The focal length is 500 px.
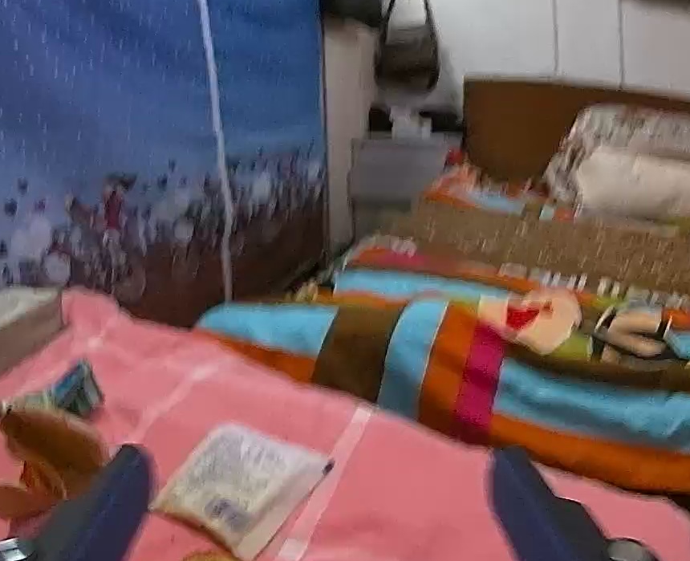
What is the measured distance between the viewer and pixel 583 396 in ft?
1.487

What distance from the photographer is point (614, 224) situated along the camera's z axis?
56.87 inches

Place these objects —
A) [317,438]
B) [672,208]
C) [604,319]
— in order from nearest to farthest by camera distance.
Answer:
[317,438]
[604,319]
[672,208]

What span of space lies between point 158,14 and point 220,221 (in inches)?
21.24

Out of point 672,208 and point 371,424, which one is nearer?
point 371,424

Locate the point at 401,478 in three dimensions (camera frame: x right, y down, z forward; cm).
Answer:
(2.7, 9.0, 21.2)

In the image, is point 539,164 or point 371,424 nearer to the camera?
point 371,424

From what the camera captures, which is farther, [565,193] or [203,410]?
[565,193]

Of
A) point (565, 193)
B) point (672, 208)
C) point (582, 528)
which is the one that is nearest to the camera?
point (582, 528)

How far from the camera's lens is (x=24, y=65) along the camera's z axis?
2.185 feet

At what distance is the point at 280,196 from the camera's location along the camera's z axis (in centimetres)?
147.7

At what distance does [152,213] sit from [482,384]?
31.43 inches

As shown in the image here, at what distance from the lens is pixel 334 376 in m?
0.512

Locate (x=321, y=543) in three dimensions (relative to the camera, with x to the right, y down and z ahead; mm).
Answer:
(-8, 103, 175)

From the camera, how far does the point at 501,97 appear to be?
7.079ft

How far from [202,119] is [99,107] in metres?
0.308

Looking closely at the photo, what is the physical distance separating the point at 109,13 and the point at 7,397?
0.871m

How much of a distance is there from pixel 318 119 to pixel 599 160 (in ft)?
3.426

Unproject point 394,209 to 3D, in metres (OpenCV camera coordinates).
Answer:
(0.211, -0.302, 2.094)

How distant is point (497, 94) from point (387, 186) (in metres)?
0.737

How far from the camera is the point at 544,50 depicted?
6.844 feet

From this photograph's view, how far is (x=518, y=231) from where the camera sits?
4.272 ft

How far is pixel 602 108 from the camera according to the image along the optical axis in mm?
1757
